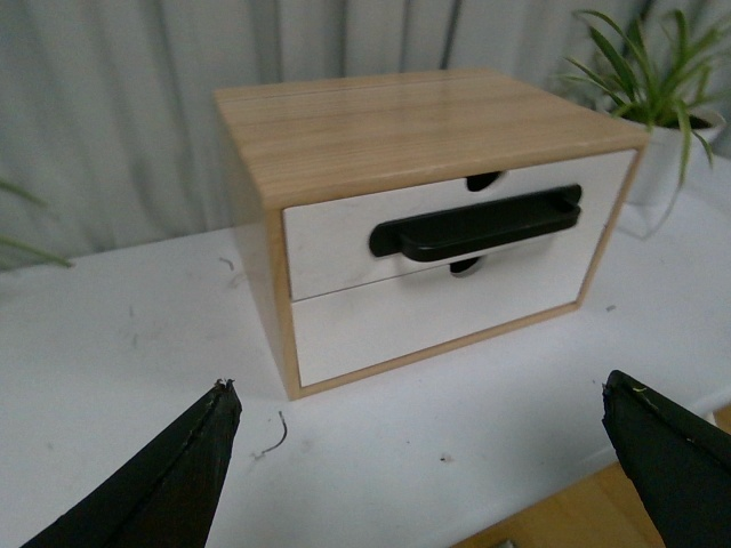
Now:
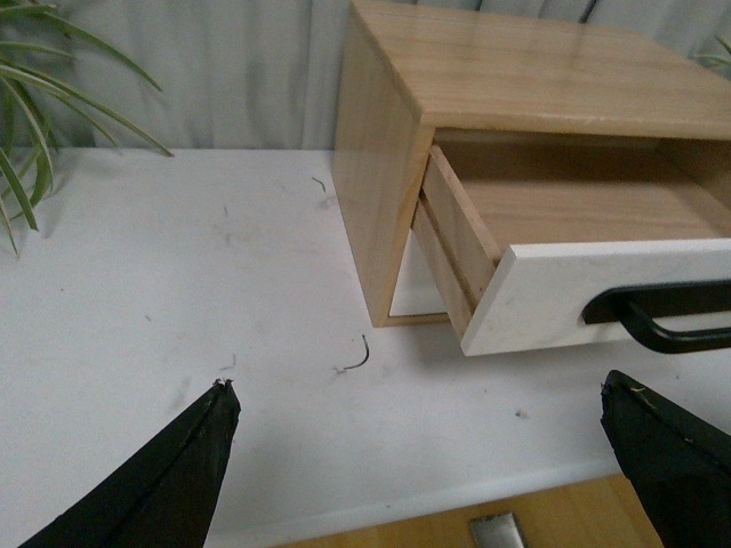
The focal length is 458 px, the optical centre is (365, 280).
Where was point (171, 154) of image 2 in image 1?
[71, 264]
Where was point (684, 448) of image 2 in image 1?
on the gripper
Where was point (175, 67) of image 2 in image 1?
[56, 181]
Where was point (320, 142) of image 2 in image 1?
[223, 220]
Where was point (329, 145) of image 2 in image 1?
[231, 222]
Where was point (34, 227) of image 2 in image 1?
out of view
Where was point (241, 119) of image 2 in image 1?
[137, 216]
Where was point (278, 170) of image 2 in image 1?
[184, 258]
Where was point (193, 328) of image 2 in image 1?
[101, 445]
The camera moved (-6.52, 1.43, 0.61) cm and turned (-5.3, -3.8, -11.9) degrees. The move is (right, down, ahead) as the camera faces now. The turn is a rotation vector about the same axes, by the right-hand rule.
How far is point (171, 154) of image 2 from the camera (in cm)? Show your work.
In image 1: (71, 264)
Lens distortion: small
With the camera's turn undone = (71, 264) rotated by (5.3, 3.8, 11.9) degrees = (122, 167)
Parallax in x = 122 − 171 = -49 px
Pixels from centre = 122 − 365 = -243 px
Depth = (focal length × move right − pixels from centre × move ahead) / parallax = (458 × (-6.52) − (-243) × 0.61) / (-49) = (-2986.16 − (-148.23)) / (-49) = -2837.93 / (-49) = 57.9 cm
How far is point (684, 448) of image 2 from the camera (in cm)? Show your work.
In image 1: it moves with the camera, so can't triangulate
Depth ≈ 7.7 cm
